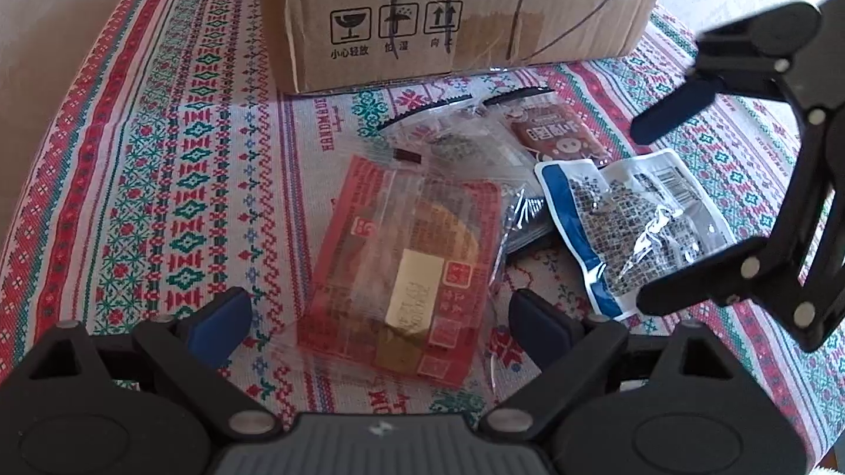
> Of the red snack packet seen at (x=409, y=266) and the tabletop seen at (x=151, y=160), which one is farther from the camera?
tabletop
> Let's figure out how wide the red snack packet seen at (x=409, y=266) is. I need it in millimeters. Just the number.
59
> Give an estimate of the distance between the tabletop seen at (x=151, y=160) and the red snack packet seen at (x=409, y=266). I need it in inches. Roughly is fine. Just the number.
6
